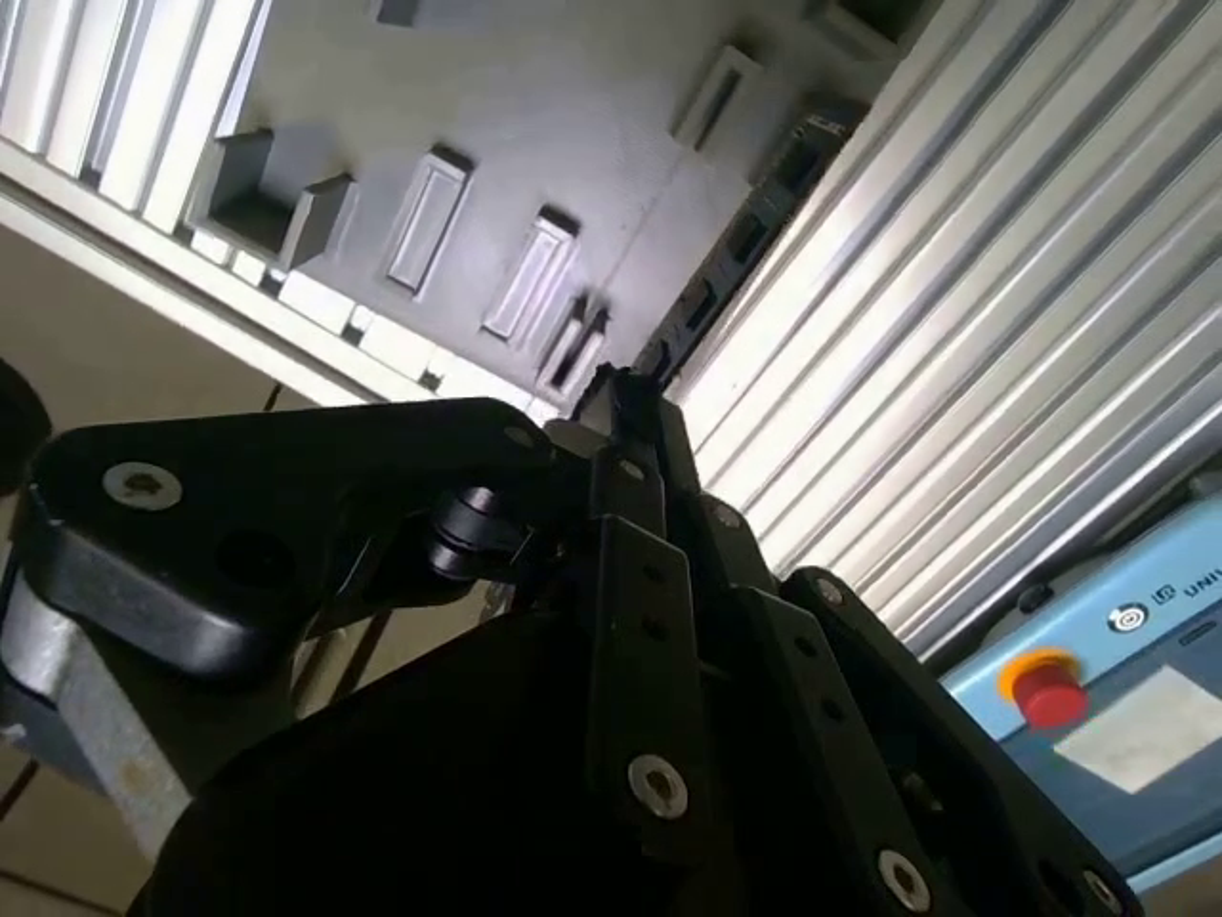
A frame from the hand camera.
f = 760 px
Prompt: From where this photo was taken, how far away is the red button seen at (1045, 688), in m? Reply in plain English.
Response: From where the picture was taken, the red button seen at (1045, 688) is about 0.339 m away.

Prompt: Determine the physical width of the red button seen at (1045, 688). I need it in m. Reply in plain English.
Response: Side to side, the width of the red button seen at (1045, 688) is about 0.029 m.

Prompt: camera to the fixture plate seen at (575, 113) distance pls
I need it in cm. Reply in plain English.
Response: From the lens, the fixture plate seen at (575, 113) is about 28.2 cm away.

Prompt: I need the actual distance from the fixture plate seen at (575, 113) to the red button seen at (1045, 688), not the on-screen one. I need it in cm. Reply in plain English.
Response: The real-world distance between the fixture plate seen at (575, 113) and the red button seen at (1045, 688) is approximately 32.0 cm.

